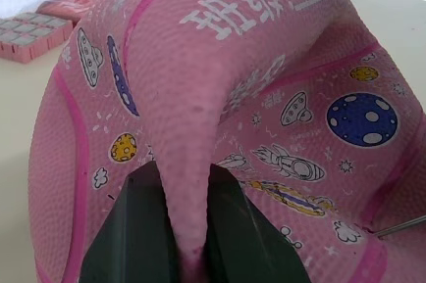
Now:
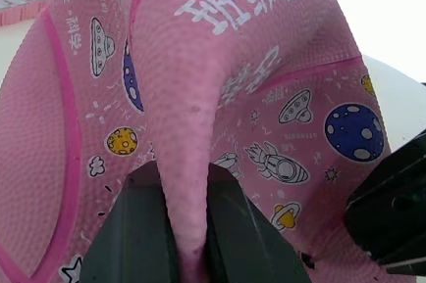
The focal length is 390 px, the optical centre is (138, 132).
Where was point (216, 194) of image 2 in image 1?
on the gripper
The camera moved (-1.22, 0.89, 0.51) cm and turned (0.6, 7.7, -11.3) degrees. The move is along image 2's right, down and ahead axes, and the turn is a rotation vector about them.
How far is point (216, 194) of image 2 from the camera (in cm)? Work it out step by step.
Same point in image 1: it moves with the camera, so can't triangulate
Depth by eye ≈ 7.2 cm
